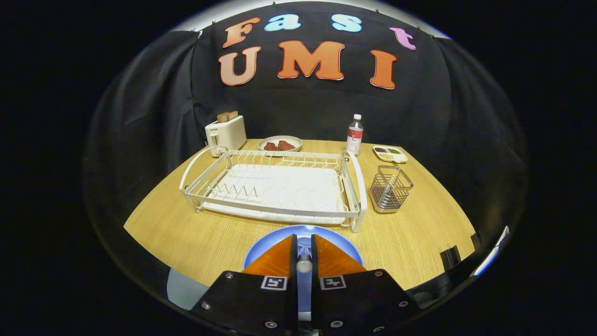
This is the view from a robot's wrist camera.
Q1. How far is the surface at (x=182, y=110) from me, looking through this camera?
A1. 25.8in

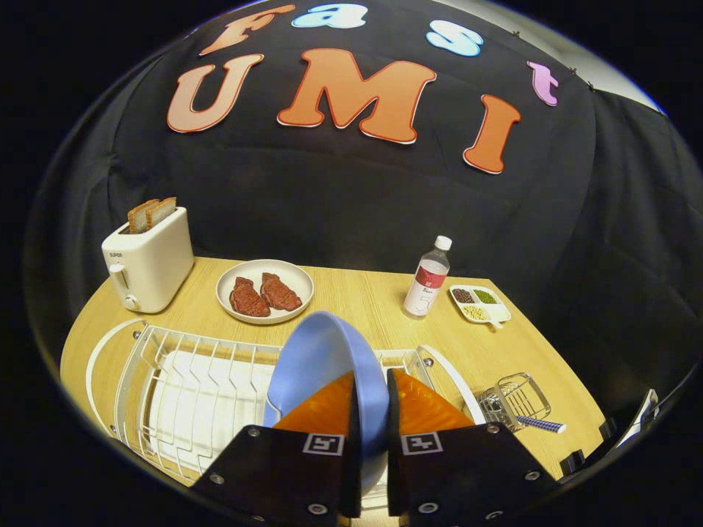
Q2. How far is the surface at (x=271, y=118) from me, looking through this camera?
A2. 17.9in

